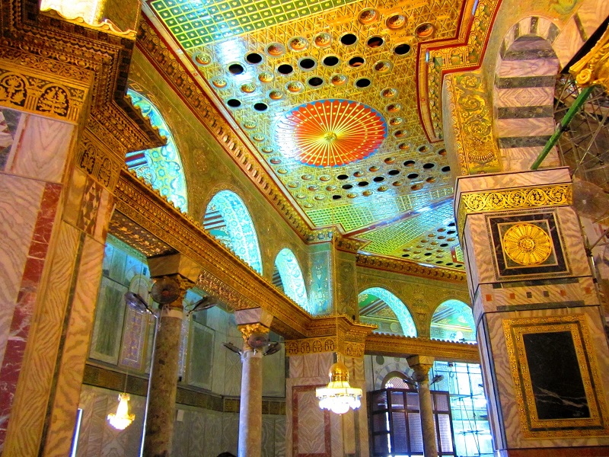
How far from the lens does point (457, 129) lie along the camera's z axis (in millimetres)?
5258

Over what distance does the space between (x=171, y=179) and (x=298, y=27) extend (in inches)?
90.2

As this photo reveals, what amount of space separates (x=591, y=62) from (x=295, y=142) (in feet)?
16.7

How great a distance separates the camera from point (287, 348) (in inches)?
384

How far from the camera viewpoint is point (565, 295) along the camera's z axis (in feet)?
14.0

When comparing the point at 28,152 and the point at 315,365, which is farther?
the point at 315,365

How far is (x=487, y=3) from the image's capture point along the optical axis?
5129 mm

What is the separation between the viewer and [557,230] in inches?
177

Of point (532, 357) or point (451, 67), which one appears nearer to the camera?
point (532, 357)

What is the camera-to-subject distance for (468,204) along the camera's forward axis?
481 cm

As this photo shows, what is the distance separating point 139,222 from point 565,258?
399cm

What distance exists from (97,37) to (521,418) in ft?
13.7

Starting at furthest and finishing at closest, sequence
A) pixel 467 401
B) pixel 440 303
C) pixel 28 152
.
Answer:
pixel 467 401 → pixel 440 303 → pixel 28 152

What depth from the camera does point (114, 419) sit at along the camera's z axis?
308 inches

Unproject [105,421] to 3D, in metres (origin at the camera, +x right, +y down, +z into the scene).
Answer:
(-3.24, 3.14, 8.21)

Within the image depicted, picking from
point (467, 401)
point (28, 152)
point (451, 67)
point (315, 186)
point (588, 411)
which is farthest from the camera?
point (467, 401)

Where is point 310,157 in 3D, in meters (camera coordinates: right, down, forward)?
(0.10, -1.12, 7.96)

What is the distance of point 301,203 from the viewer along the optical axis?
938 centimetres

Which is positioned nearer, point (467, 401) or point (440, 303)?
point (440, 303)

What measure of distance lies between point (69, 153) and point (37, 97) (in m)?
0.43

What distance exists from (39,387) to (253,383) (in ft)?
16.8

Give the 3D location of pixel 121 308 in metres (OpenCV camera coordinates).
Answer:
(-3.25, 1.41, 8.96)

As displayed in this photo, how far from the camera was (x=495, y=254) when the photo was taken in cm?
458
